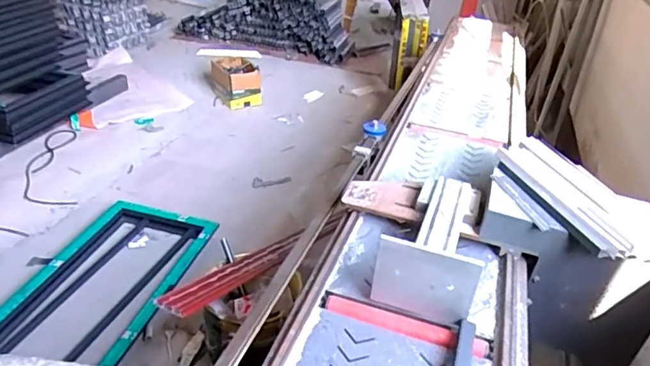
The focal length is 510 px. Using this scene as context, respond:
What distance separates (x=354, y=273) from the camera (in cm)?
105.3

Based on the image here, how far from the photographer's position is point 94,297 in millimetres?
1908

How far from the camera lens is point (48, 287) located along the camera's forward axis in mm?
1851

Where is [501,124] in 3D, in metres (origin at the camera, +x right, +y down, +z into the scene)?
(0.615, -0.204, 1.778)

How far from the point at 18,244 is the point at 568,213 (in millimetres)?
2057

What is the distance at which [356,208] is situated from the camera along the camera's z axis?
122.1cm

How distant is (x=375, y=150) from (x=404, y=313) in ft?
2.283

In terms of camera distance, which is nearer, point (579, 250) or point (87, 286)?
point (579, 250)

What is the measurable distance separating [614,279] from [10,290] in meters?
1.930

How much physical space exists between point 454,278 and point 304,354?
0.293 meters

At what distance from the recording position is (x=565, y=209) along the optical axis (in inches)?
43.00

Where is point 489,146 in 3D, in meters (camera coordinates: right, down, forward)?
(0.521, -0.117, 1.619)

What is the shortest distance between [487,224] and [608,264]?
249 mm

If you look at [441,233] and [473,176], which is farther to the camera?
[473,176]

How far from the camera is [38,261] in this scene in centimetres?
197.4

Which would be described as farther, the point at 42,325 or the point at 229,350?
the point at 42,325

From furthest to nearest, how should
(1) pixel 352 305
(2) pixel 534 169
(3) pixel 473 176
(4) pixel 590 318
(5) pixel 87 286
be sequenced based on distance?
1. (5) pixel 87 286
2. (3) pixel 473 176
3. (2) pixel 534 169
4. (4) pixel 590 318
5. (1) pixel 352 305

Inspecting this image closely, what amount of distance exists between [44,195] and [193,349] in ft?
4.389

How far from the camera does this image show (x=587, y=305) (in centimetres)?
113.0

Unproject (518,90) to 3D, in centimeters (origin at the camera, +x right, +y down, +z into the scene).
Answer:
(77.7, -37.1, 204.7)

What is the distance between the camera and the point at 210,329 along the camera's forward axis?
1461 mm

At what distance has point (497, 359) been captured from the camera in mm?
902

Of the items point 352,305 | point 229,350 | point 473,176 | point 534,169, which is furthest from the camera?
point 473,176
